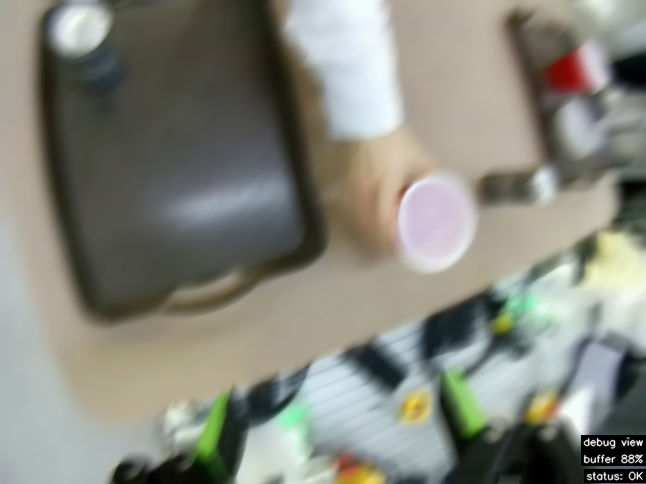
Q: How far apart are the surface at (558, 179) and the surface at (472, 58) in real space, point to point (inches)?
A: 12.0
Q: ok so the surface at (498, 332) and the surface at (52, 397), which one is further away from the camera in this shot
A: surface at (498, 332)
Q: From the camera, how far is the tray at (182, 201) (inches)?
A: 14.8
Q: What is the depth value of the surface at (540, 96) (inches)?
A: 22.4
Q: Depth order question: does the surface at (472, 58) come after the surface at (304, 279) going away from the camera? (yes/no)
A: Yes
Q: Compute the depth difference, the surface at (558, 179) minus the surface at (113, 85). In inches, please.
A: 11.8
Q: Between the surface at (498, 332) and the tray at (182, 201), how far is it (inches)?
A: 29.0
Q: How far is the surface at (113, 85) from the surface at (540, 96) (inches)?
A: 27.4
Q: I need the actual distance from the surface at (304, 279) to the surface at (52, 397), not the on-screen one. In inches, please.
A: 15.8
